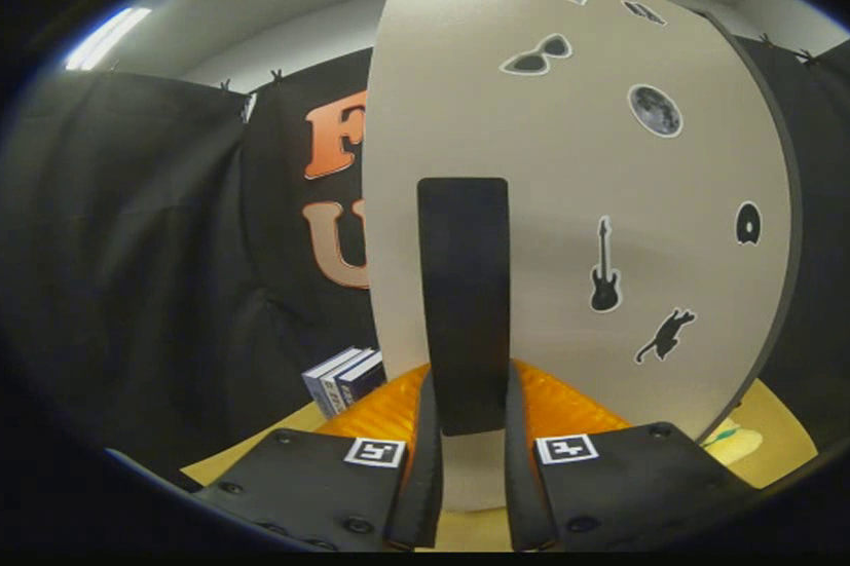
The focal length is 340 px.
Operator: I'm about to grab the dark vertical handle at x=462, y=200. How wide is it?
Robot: 31 mm
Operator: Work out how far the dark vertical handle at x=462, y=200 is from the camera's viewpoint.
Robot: 115 mm
